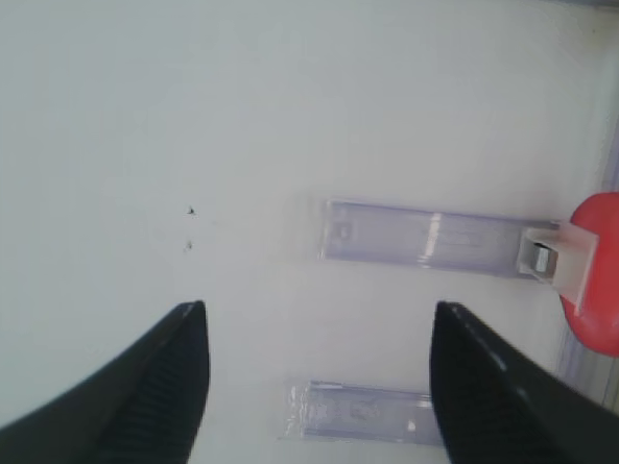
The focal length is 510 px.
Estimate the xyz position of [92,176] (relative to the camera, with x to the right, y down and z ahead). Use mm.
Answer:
(-119, -31, 284)

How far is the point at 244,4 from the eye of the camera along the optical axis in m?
0.261

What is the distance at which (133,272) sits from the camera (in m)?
0.299

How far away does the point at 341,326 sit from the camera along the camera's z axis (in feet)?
1.009

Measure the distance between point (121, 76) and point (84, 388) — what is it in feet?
0.739

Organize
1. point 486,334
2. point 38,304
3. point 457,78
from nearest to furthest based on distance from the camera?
point 486,334
point 457,78
point 38,304

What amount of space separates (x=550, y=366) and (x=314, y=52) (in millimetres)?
232

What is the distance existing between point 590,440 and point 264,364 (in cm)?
26.0

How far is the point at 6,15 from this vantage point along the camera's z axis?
0.859ft

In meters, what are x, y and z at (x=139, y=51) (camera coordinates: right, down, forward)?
(-0.089, -0.095, 0.267)

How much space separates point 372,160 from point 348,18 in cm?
7.6

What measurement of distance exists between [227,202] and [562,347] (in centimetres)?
21.7

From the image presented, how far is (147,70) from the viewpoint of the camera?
26.9 centimetres

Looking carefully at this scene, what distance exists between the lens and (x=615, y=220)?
0.234 meters

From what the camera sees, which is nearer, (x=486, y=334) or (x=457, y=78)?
(x=486, y=334)

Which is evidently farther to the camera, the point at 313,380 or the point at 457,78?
the point at 313,380

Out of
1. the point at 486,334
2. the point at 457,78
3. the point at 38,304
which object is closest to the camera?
the point at 486,334

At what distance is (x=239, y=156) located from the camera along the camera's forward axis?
0.281 meters

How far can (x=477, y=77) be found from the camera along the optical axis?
0.271 meters

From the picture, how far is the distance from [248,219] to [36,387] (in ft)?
0.544

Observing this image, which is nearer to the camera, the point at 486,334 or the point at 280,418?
the point at 486,334

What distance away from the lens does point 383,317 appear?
12.05 inches

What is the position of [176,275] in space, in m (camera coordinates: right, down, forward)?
(-0.077, 0.025, 0.299)
